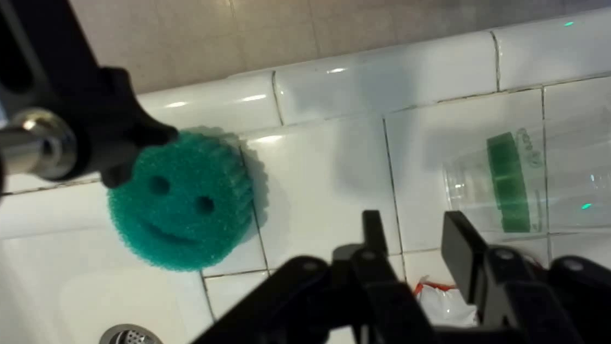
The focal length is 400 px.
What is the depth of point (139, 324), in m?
0.603
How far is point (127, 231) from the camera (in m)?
0.285
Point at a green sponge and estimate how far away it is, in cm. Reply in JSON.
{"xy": [180, 209], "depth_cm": 28.1}
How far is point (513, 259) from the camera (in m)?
0.125
